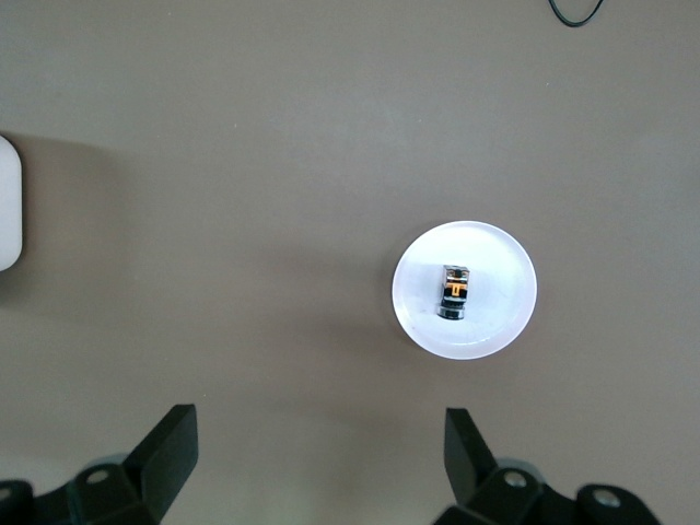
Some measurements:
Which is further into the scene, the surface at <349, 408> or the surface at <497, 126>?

surface at <349, 408>

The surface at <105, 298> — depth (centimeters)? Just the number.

61.6

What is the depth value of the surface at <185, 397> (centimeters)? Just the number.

63.2

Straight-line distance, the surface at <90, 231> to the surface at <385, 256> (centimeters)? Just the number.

42.2

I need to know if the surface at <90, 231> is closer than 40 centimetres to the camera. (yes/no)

No.

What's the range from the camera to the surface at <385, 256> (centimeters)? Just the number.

57.2

